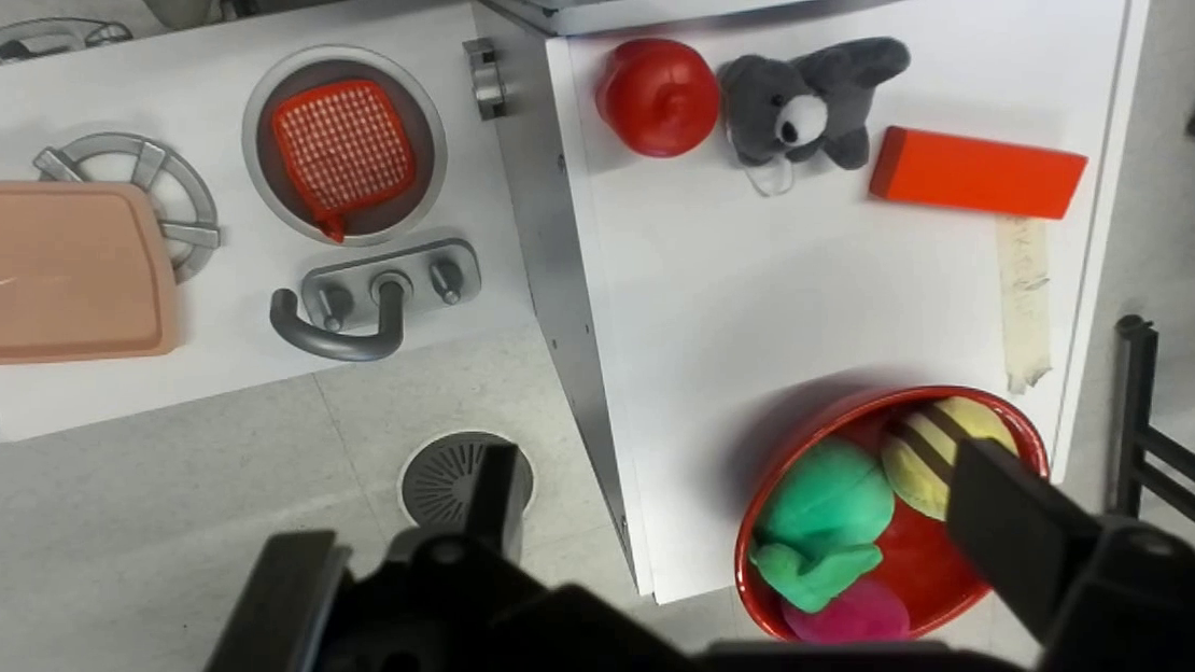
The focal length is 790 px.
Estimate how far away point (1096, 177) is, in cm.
37.5
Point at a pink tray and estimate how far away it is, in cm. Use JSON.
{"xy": [37, 268], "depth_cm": 62.0}
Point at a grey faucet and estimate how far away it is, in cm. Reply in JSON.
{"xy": [354, 347], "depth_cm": 57.0}
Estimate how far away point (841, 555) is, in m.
0.34
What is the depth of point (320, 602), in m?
0.10
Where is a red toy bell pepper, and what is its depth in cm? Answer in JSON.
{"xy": [660, 96], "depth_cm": 27.0}
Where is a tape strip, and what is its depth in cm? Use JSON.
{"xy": [1026, 306], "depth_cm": 40.4}
